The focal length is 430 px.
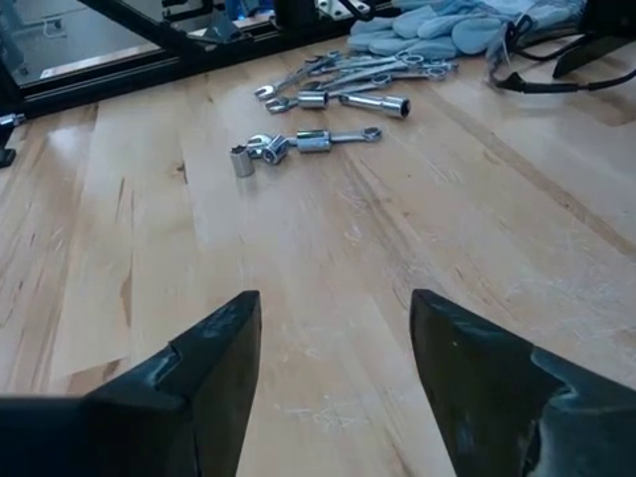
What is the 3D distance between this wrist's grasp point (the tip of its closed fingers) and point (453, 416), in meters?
0.04

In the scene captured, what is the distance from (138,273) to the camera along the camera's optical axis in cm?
26.8

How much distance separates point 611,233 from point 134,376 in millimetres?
264

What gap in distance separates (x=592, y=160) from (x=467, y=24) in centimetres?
21.8

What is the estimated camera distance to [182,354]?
69mm

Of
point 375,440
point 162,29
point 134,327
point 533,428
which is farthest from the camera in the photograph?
point 162,29

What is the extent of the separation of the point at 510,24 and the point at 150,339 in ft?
1.35

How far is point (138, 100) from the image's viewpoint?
47.5cm

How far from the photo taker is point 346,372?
203 mm

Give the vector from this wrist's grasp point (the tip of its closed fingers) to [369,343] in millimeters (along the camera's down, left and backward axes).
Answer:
(33, -19, -103)

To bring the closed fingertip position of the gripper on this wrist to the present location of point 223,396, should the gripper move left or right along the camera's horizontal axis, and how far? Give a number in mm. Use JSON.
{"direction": "left", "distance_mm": 20}

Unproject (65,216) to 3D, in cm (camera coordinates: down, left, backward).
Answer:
(-1.7, 19.6, -32.5)

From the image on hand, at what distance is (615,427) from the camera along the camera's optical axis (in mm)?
51

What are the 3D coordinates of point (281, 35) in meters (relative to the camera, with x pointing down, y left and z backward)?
(-0.244, 0.045, -0.516)

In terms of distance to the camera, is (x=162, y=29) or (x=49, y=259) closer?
(x=49, y=259)

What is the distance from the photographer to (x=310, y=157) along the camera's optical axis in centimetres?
34.3

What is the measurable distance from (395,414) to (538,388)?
0.437ft

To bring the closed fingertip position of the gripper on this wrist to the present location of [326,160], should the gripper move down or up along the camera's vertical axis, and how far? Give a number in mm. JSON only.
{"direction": "up", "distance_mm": 78}

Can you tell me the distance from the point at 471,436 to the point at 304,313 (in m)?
0.15

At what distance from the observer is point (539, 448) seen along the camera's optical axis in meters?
0.06

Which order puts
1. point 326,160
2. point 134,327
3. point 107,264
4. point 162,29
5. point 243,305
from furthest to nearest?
point 162,29 > point 326,160 > point 107,264 > point 134,327 > point 243,305

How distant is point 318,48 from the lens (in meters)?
0.52

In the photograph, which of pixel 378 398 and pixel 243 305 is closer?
pixel 243 305

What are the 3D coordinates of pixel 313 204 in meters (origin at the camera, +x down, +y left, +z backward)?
(-0.023, 0.004, -0.298)

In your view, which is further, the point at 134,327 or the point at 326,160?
the point at 326,160

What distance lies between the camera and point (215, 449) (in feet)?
0.22

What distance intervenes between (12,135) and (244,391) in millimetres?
504
